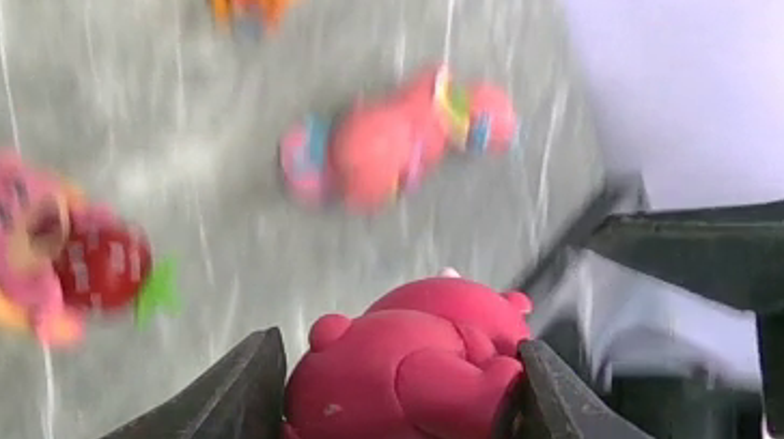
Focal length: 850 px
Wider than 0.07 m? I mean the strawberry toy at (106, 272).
no
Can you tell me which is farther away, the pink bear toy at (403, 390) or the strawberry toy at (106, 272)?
the strawberry toy
